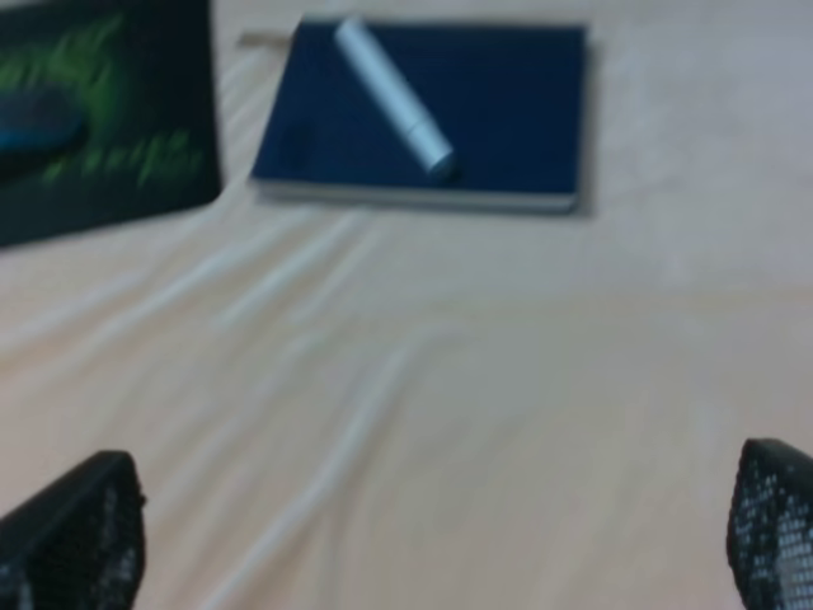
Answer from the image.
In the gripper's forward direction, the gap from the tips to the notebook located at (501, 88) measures 440 millimetres.
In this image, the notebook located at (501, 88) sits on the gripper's right.
